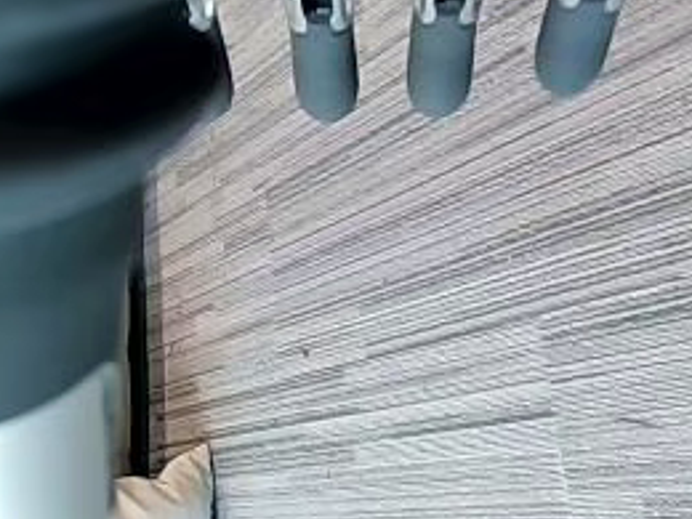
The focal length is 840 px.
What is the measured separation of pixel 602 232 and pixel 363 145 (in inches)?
13.29

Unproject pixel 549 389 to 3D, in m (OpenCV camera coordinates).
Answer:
(0.190, 0.121, 0.794)

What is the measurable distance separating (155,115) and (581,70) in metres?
0.103

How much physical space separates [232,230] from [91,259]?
1.118 m

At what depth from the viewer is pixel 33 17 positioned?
2.36 inches

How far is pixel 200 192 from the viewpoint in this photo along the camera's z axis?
1266 millimetres

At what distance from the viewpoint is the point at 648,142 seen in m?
0.750

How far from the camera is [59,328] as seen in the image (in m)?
0.091

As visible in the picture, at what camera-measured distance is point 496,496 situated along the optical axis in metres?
0.825

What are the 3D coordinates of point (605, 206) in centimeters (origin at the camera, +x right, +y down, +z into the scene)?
(23.2, -4.7, 77.3)

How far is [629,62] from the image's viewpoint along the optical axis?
2.535 ft

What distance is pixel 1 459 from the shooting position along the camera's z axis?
9.5cm

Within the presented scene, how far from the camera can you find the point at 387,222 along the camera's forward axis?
0.968 meters

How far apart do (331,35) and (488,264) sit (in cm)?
73.7

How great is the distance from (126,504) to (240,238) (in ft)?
1.344

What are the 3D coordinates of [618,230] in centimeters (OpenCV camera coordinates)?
(24.0, -2.5, 76.1)

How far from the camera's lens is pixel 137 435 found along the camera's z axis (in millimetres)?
1339

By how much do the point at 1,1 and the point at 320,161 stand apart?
101.7cm
